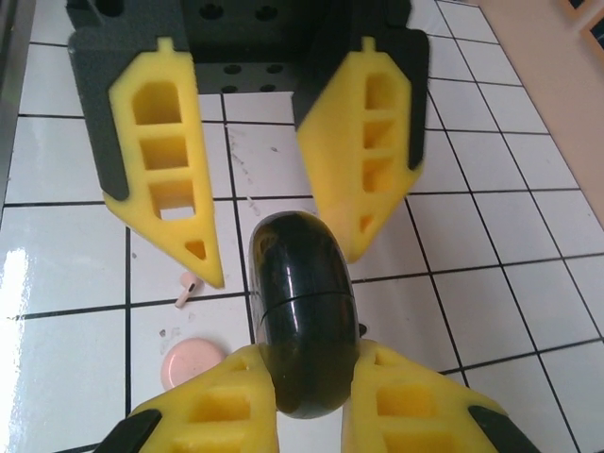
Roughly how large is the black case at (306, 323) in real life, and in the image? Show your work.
Actual span ≈ 4.5 cm
Opposite edges: (287, 212), (322, 415)
Span in the image = √((322 - 287)² + (415 - 212)²) = 206 px
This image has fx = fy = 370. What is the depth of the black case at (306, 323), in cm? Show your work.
Depth = focal length × actual span / span in the image = 370 × 4.5 / 206 = 8.1 cm
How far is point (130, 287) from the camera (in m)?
0.316
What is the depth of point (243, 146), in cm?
41.1
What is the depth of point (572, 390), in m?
0.387
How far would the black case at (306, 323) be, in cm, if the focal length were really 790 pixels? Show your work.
Depth = focal length × actual span / span in the image = 790 × 4.5 / 206 = 17.3 cm
